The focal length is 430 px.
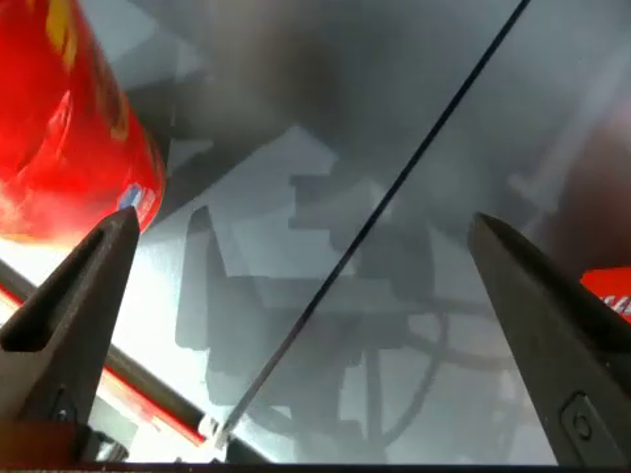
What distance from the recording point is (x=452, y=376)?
0.204 meters

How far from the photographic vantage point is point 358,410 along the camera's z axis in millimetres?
191

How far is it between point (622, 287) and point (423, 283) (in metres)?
0.075

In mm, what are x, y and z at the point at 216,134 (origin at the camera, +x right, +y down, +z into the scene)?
(-47, -48, 199)

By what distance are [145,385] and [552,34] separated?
0.898ft

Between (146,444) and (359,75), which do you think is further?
(359,75)

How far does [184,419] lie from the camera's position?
17.9cm

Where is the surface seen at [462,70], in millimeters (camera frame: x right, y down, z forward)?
(76, -87, 233)

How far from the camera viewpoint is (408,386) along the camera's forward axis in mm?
198

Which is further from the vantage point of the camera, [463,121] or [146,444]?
[463,121]

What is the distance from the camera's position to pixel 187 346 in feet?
0.591

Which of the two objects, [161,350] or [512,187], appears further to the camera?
[512,187]

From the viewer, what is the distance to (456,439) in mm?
200

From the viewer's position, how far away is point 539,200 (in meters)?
0.228

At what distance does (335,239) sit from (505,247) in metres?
0.103

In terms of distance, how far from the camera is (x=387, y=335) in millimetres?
200

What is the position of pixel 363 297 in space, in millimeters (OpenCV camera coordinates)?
(21, 28, 201)

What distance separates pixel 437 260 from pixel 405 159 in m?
0.052

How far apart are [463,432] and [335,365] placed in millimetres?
66

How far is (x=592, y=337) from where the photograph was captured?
0.086 metres

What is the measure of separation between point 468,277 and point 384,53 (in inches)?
4.75
